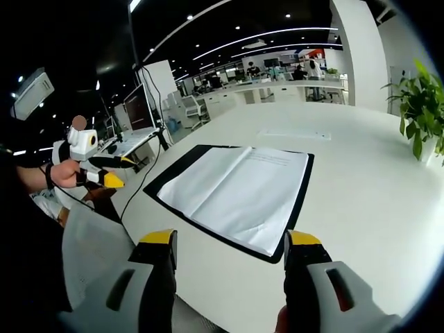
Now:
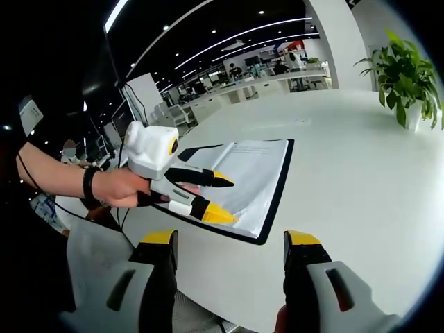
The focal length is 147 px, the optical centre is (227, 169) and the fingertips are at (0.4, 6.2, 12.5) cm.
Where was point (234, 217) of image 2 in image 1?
[250, 232]
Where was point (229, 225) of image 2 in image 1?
[243, 239]
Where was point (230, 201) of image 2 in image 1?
[246, 213]
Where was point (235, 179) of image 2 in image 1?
[252, 189]
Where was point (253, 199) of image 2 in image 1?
[271, 215]
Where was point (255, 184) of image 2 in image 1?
[273, 199]
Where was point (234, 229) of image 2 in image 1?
[249, 244]
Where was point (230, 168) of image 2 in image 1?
[247, 175]
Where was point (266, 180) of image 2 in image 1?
[284, 196]
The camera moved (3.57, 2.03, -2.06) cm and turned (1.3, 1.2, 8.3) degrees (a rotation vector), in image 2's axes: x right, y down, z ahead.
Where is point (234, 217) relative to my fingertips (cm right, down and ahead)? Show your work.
Same point in image 1: (250, 232)
Lens distortion: too large to triangulate
Depth: about 24.4 cm
Right of the camera: about 1.2 cm
Down from the camera: about 8.3 cm
Offset = (right, down, depth) - fingertips = (1.2, 8.3, 24.4) - (0.4, 6.2, 12.5) = (0.8, 2.1, 11.9) cm
Is that point where the fingertips would close? no
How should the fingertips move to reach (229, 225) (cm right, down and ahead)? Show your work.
Same point in image 1: (243, 239)
Lens distortion: too large to triangulate
Depth: about 23.6 cm
Right of the camera: about 0.2 cm
Down from the camera: about 9.4 cm
Offset = (right, down, depth) - fingertips = (0.2, 9.4, 23.6) - (0.4, 6.2, 12.5) = (-0.2, 3.2, 11.1) cm
Is that point where the fingertips would close? no
